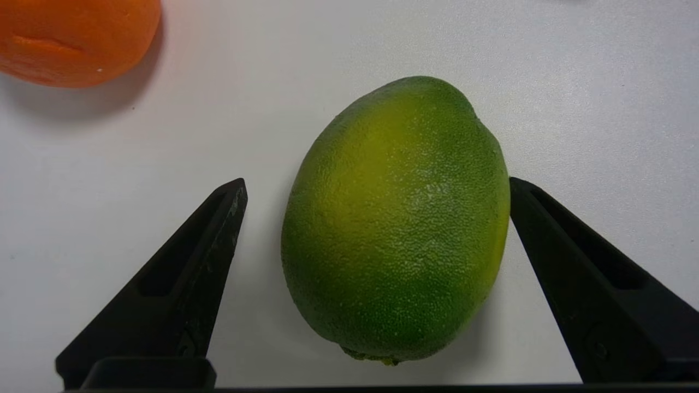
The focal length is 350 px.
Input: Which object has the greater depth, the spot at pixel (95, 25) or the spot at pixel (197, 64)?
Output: The spot at pixel (197, 64)
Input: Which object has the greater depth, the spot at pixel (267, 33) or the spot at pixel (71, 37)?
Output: The spot at pixel (267, 33)
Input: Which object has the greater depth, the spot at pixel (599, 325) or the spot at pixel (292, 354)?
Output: The spot at pixel (292, 354)
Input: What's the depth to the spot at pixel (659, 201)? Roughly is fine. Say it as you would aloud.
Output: One hundred thirty-two millimetres
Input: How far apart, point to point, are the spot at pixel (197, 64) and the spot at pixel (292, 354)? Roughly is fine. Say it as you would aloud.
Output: One hundred thirty-two millimetres
